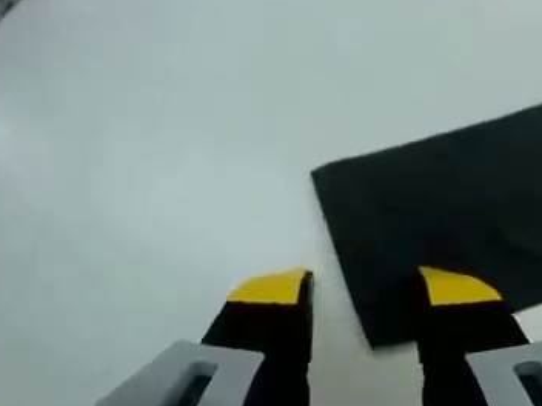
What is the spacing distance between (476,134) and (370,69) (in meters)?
0.077

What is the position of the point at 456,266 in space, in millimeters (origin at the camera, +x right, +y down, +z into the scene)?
(72, 29, 116)

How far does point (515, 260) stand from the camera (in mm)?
108

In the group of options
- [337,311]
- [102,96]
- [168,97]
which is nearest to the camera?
[337,311]

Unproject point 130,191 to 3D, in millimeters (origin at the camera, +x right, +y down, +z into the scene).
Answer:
(-86, -3, 186)

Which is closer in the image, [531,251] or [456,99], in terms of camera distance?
[531,251]

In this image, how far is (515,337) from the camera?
0.192 ft

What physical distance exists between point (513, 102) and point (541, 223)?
78 millimetres

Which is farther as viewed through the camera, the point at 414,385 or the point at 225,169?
the point at 225,169

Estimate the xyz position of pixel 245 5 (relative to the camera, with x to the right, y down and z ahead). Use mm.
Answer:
(-31, -169, 251)

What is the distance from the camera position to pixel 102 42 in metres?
0.302

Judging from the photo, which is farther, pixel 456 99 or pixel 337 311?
pixel 456 99

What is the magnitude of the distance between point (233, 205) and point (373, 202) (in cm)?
6.8

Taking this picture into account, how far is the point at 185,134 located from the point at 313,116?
0.260ft

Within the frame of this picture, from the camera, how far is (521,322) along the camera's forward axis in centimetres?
9.9

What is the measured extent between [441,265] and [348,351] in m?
0.051

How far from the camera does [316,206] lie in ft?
0.491

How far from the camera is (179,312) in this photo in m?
0.146

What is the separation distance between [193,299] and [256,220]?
4.9cm

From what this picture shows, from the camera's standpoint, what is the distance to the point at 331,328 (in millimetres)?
125

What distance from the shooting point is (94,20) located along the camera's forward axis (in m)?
0.349

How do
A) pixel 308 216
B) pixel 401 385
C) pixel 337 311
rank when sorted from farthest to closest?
pixel 308 216, pixel 337 311, pixel 401 385

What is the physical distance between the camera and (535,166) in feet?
0.389
